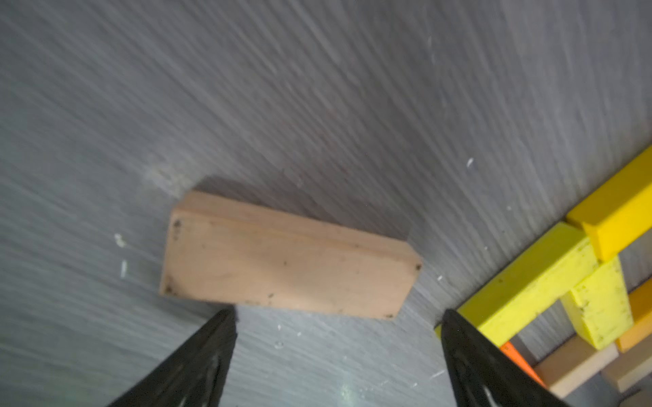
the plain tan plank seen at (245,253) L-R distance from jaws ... left 1.1 inches
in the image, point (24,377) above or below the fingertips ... below
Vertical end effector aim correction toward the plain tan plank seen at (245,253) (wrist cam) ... up
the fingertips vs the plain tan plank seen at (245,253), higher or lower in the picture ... lower
